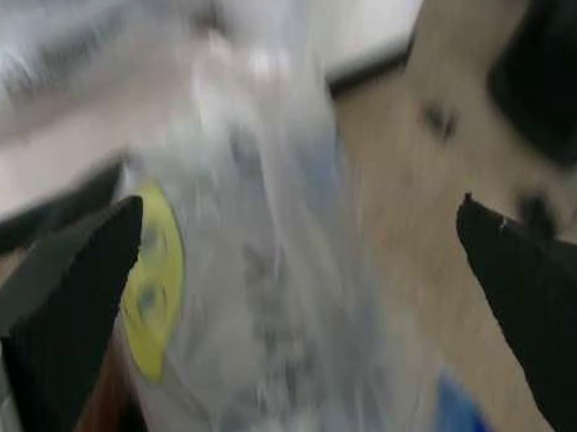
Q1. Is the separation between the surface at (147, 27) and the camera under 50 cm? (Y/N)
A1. Y.

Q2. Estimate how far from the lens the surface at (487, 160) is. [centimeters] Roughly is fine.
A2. Maybe 72 cm.

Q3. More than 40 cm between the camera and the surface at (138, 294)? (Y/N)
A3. N.

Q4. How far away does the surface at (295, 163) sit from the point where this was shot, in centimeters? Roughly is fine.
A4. It's 29 cm away.

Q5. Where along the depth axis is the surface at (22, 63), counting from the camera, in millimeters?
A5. About 294 mm.

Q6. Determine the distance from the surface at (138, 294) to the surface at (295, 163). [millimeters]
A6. Estimated: 128 mm.

